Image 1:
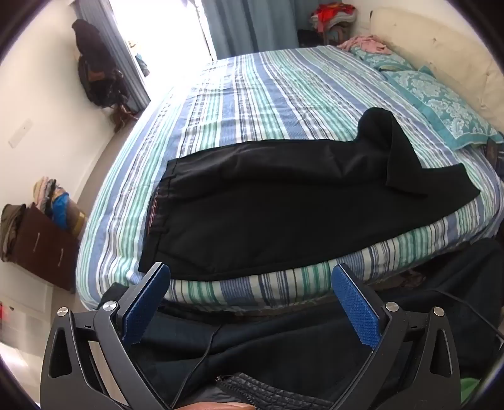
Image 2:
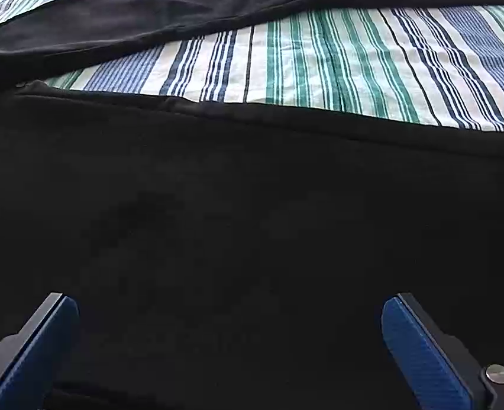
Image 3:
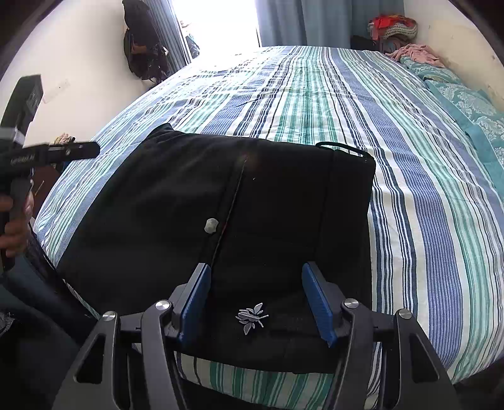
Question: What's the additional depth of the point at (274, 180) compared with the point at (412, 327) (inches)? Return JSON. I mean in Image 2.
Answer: {"answer_in": 3.4}

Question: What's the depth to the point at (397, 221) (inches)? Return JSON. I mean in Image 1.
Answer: {"answer_in": 11.6}

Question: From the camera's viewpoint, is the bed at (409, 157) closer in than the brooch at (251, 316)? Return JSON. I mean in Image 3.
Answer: {"answer": false}

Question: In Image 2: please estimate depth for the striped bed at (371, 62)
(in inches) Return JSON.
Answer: {"answer_in": 9.7}

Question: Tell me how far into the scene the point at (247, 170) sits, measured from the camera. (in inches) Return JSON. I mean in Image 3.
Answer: {"answer_in": 5.9}

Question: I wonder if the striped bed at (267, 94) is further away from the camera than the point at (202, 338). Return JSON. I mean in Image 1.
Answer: {"answer": true}

